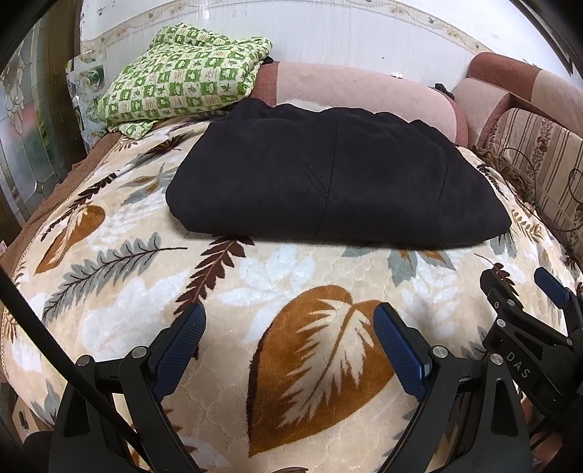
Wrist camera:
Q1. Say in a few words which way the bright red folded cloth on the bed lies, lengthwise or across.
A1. The folded cloth is black; it lies across.

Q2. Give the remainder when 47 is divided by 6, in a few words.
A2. The remainder is 5.

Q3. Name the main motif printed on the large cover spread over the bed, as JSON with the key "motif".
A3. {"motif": "leaves"}

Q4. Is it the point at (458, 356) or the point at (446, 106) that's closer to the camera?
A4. point at (458, 356)

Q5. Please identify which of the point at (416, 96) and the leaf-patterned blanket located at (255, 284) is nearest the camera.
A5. leaf-patterned blanket located at (255, 284)

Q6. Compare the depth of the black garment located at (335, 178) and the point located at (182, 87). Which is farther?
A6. point located at (182, 87)

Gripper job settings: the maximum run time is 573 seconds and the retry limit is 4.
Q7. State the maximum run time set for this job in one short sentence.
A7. The maximum run time is 573 seconds.

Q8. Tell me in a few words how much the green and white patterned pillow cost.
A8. Can't tell from the photo.

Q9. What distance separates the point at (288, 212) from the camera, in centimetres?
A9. 21.5

